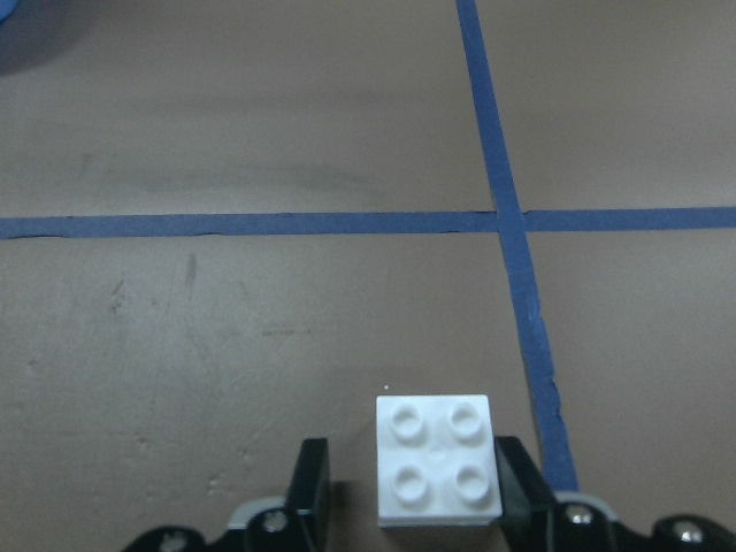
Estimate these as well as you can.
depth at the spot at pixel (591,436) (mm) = 164
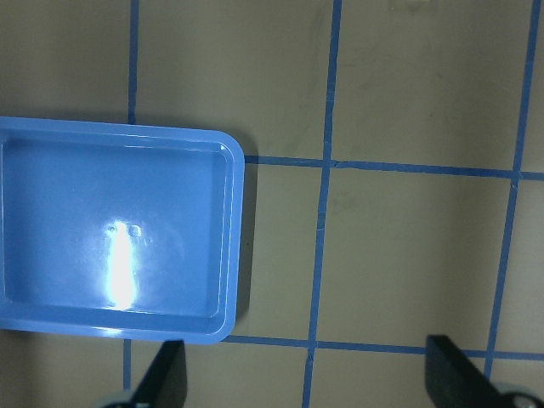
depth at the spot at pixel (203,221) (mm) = 503
